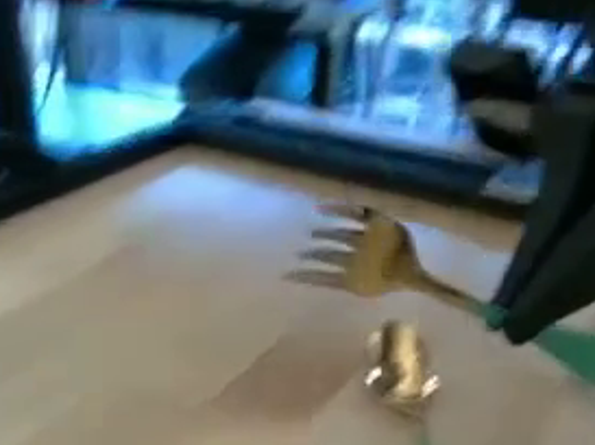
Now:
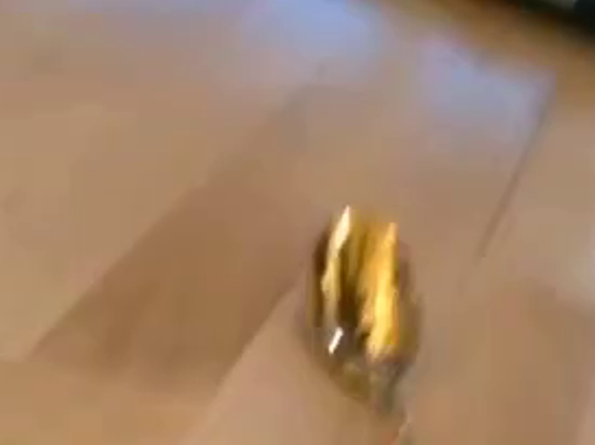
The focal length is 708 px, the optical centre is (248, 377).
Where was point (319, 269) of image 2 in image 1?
[369, 359]
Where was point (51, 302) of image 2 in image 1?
[214, 382]
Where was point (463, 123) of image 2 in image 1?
[468, 281]
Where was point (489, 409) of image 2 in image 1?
[479, 425]
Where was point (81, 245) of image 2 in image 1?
[229, 356]
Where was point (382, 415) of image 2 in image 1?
[410, 428]
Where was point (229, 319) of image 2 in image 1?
[317, 387]
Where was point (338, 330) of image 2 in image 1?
[382, 387]
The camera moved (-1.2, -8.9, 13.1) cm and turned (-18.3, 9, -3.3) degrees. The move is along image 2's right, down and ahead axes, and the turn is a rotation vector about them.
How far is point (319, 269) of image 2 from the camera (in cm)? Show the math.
In image 1: (369, 359)
Lens distortion: small
Without the rotation = (369, 359) rotated by (18.3, -9, 3.3) degrees = (267, 129)
Disparity in y = 129 - 269 = -140 px
Pixels from centre = 129 - 377 = -248 px
Depth = (focal length × move down - pixels from centre × move ahead) / disparity = (708 × (-8.9) - (-248) × 13.1) / (-140) = (-6301.2 - (-3248.8)) / (-140) = -3052.4 / (-140) = 21.8 cm
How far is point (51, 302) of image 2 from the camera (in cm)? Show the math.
In image 1: (214, 382)
Lens distortion: small
Without the rotation = (214, 382) rotated by (18.3, -9, 3.3) degrees = (102, 140)
Disparity in y = 140 - 302 = -162 px
Pixels from centre = 140 - 377 = -237 px
Depth = (focal length × move down - pixels from centre × move ahead) / disparity = (708 × (-8.9) - (-237) × 13.1) / (-162) = (-6301.2 - (-3104.7)) / (-162) = -3196.5 / (-162) = 19.7 cm
